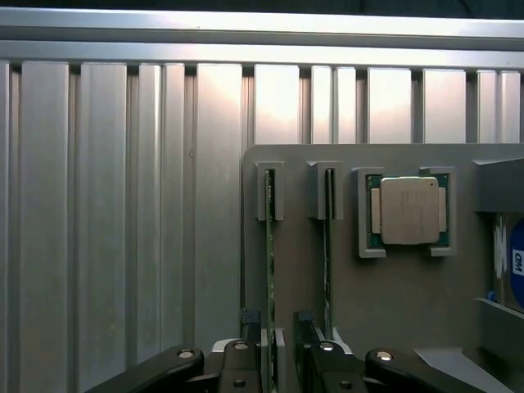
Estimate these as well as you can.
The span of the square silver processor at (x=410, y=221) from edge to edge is 3.8 cm.
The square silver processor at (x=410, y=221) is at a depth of 20.5 cm.
